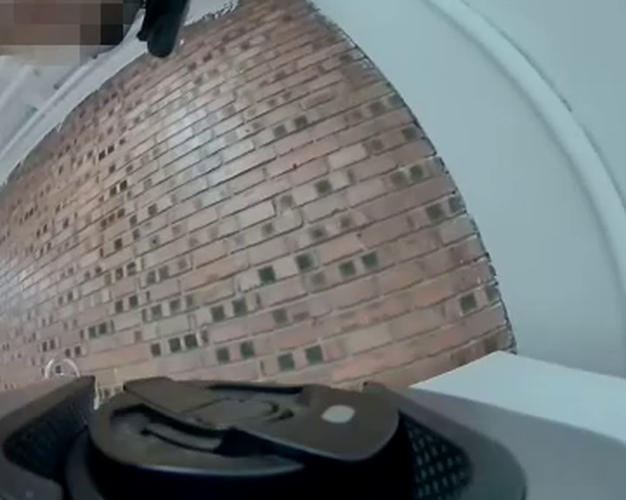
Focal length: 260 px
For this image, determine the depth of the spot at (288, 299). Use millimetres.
690 mm
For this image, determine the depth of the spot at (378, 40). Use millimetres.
689 mm
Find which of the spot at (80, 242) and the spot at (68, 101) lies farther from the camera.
the spot at (68, 101)
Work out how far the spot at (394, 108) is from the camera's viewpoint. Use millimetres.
771 mm
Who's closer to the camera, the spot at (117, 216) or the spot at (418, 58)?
the spot at (418, 58)
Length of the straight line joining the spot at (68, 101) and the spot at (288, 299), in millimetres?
1703 mm
